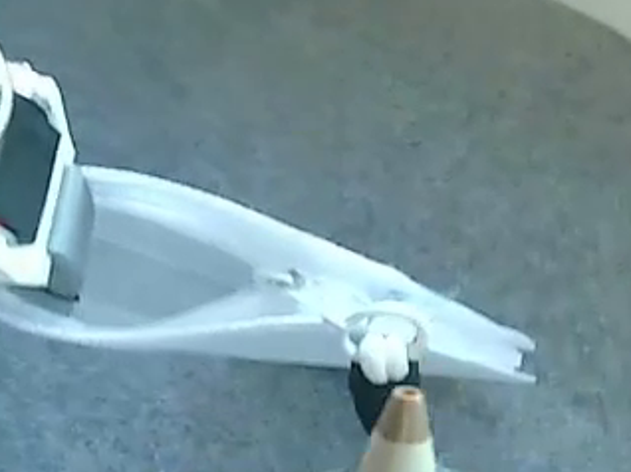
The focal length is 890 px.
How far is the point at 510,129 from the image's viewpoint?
524 millimetres

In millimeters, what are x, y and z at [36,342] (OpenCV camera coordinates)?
(-137, 54, 467)

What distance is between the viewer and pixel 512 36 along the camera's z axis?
57.7 cm

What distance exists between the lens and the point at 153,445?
1.379 ft

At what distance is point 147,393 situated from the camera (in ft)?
1.440

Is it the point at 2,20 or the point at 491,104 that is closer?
the point at 491,104

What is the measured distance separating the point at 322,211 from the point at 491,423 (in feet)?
0.524

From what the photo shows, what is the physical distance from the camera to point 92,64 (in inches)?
23.72

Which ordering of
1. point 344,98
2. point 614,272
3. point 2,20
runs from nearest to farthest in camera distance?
point 614,272 < point 344,98 < point 2,20

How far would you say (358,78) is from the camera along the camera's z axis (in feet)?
1.861

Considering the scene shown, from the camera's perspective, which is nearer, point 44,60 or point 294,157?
point 294,157

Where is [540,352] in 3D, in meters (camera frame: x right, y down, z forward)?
(0.110, 0.056, 0.425)

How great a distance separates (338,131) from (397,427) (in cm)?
43.2

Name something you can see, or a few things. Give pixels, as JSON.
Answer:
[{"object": "pouch", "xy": [223, 274]}]

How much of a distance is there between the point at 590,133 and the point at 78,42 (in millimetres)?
331

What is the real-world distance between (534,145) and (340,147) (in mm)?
113

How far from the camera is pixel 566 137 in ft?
1.692

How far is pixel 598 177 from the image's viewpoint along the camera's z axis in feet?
1.619
